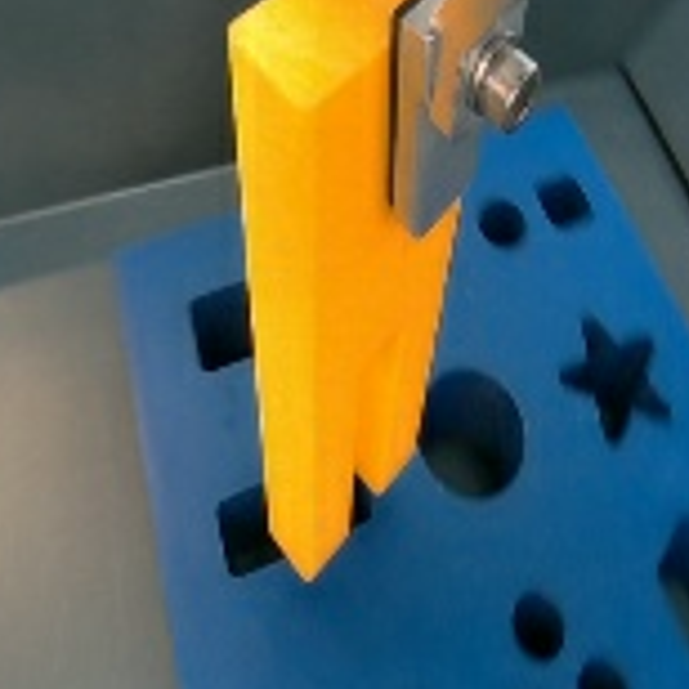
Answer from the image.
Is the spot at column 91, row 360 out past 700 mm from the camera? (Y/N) N
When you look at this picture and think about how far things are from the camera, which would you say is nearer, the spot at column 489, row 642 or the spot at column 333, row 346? The spot at column 333, row 346
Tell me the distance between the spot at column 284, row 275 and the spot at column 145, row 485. Approx. 194 mm
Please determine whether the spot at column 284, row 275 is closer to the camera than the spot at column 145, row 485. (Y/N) Y
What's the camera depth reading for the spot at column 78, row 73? Approx. 343 mm
